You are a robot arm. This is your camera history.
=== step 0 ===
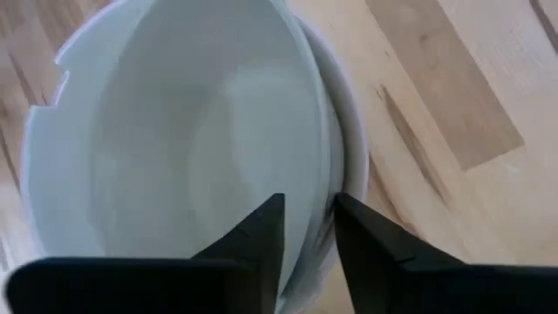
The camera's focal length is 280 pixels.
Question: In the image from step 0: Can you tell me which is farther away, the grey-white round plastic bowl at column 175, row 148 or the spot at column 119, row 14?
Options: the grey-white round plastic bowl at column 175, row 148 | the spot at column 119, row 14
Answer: the grey-white round plastic bowl at column 175, row 148

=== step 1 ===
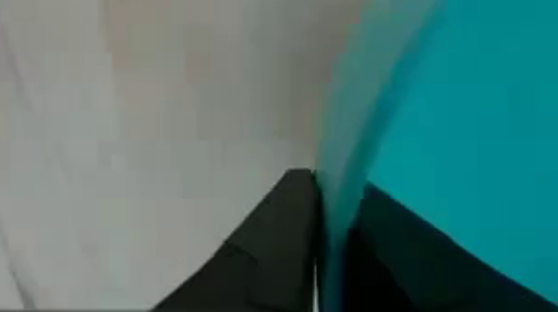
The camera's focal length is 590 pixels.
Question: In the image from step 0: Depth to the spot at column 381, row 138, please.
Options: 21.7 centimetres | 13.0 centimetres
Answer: 21.7 centimetres

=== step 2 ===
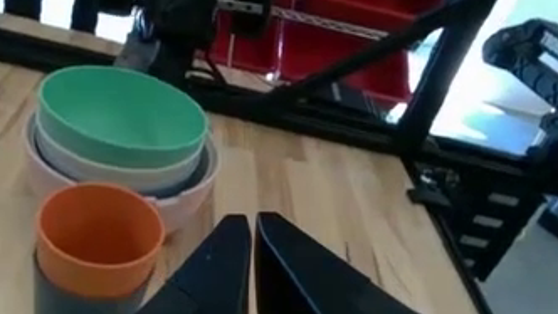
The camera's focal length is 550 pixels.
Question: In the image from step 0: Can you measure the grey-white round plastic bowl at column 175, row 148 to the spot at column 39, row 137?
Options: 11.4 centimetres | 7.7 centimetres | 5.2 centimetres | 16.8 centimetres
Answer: 7.7 centimetres

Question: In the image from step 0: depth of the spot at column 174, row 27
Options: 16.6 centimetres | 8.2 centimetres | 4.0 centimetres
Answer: 16.6 centimetres

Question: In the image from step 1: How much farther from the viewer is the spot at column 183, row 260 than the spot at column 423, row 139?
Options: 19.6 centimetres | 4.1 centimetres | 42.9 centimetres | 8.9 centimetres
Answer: 8.9 centimetres

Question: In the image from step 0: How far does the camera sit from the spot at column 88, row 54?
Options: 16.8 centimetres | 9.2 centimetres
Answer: 16.8 centimetres

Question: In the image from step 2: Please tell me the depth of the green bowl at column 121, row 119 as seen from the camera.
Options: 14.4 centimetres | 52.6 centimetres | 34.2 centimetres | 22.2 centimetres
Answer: 52.6 centimetres

